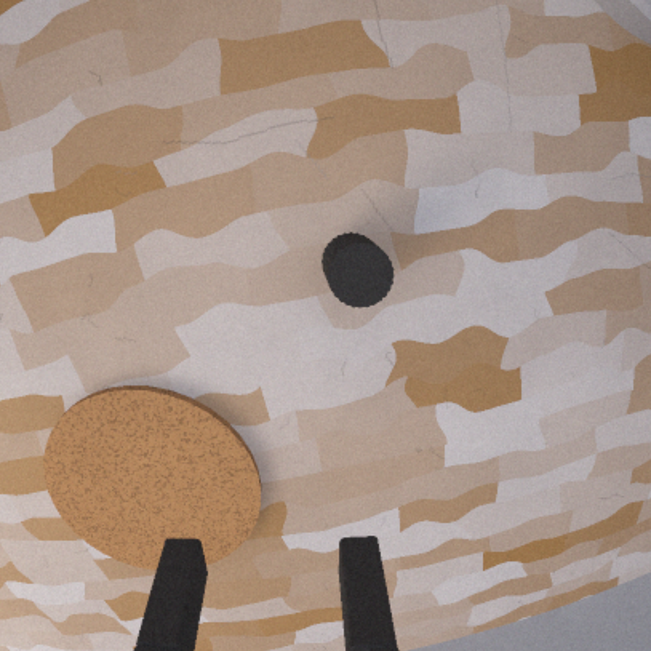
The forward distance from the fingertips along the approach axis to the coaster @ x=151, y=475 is 53 mm.
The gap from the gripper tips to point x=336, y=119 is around 133 mm.
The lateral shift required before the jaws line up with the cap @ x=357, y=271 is 25 mm to the right.
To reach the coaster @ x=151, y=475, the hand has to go left.
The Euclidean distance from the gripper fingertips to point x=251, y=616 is 119 mm.
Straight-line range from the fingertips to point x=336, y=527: 77 mm.
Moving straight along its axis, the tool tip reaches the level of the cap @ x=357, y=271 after 39 mm.
